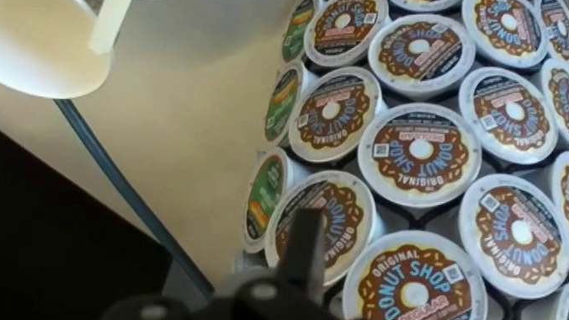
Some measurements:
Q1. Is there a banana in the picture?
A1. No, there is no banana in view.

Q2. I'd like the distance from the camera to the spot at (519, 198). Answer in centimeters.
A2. 23.8

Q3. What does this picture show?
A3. It shows many round coffee pods, most with brown donut-patterned lids, standing on a rack beside a pale surface, with a dark gripper at the bottom edge.

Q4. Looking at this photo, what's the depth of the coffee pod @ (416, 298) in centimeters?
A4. 21.4

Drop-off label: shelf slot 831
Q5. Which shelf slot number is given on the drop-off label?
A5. Slot 831

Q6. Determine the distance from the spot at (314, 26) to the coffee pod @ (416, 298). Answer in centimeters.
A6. 17.5

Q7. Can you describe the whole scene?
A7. Rows of round pods with white rims fill the right side, most with brown lids reading "Donut Shop" and a few with green on their lids along the left edge of the group. To the left is a plain beige surface, with a dark cord, a black area and part of a pale rounded object. Blurry dark gripper parts stick up from the bottom of the view.

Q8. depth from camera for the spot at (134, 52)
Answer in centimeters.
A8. 48.2

